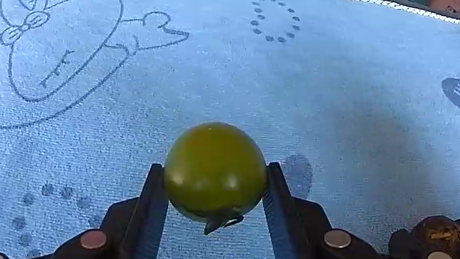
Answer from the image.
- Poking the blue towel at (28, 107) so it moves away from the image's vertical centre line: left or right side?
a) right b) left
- a
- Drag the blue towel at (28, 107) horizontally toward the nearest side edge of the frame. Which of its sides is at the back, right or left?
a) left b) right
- b
